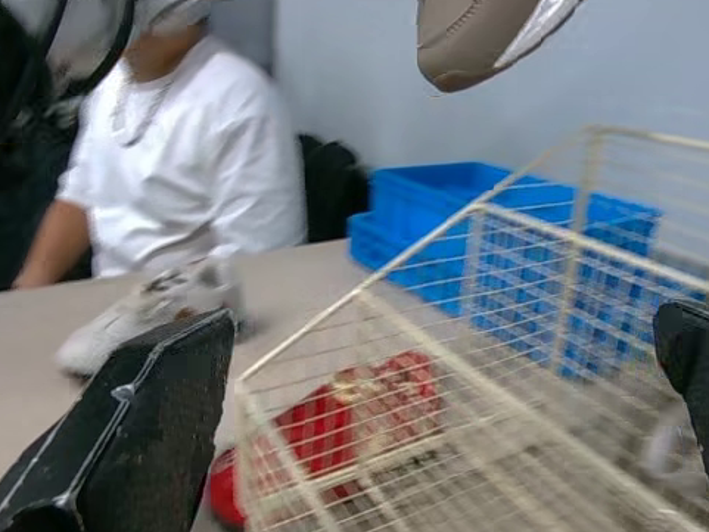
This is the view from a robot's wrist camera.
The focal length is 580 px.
The spot at pixel <425, 378> has a depth from the camera of 34 centimeters.
The spot at pixel <347, 382> has a depth from the camera of 36 centimeters.
The spot at pixel <463, 494> has a depth from the camera of 34 centimeters.
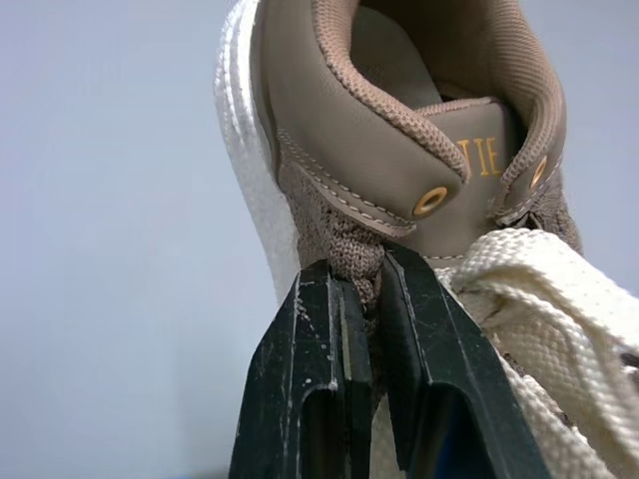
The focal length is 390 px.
The spot at pixel <546, 325> has a depth from the camera of 8 centimeters.
The spot at pixel <550, 342> has a depth from the camera of 7 centimeters.
The spot at pixel <497, 112> has a depth from the camera of 10 centimeters.
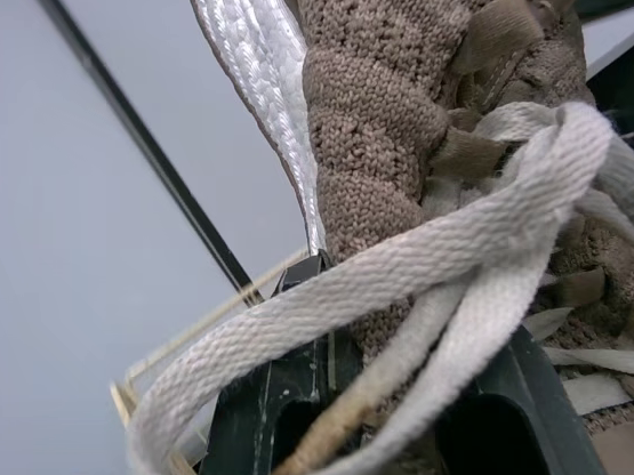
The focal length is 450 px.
The spot at pixel <154, 175> has a depth from the camera of 73 centimeters.
The spot at pixel <229, 262> has a depth from the camera of 75 centimeters.
The spot at pixel <473, 98> has a depth from the camera of 9 centimeters.
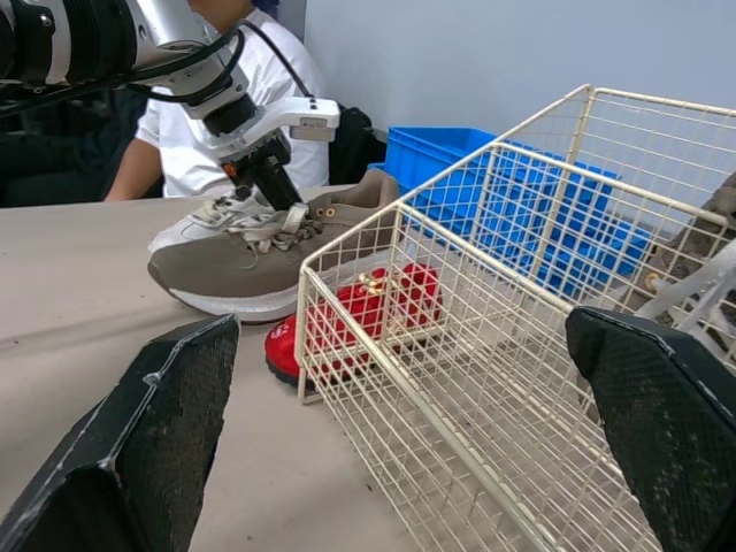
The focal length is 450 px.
The spot at pixel <77, 90> has a depth from the camera of 29 centimeters.
The spot at pixel <36, 326> has a depth from the camera of 35 centimeters.
The spot at pixel <69, 30> has a depth from the camera of 25 centimeters.
